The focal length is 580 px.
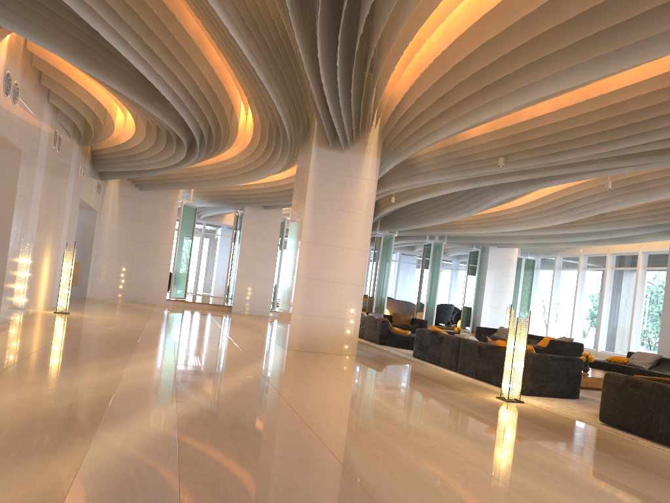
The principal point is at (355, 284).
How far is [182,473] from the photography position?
3.13 metres

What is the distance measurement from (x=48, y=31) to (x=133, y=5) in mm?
1473

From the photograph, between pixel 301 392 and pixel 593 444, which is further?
pixel 301 392

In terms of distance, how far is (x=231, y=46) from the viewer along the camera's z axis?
21.5 feet

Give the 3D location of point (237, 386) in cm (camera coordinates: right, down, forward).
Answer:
(-120, 103, 594)

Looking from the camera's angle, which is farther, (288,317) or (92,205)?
(92,205)

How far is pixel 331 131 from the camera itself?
944cm

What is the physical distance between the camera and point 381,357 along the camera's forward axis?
1053cm

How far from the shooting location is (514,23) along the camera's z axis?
234 inches

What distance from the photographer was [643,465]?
467 centimetres

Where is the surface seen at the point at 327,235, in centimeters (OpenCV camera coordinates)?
(-48, -86, 1008)

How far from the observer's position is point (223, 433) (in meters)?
4.06

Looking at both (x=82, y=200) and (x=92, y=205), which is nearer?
(x=82, y=200)

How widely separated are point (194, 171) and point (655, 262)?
13873 millimetres

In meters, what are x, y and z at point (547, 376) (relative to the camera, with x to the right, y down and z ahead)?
(2.61, 1.23, 7.84)

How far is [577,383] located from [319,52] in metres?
5.46

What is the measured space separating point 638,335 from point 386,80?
13770 millimetres

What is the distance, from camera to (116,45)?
6556 millimetres

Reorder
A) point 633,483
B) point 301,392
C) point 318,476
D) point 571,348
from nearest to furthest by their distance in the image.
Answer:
point 318,476
point 633,483
point 301,392
point 571,348

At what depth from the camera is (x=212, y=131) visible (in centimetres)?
1049

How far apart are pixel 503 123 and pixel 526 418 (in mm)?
4833

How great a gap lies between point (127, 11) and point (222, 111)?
13.3 feet

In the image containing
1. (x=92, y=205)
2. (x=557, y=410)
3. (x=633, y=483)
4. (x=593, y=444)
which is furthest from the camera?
(x=92, y=205)
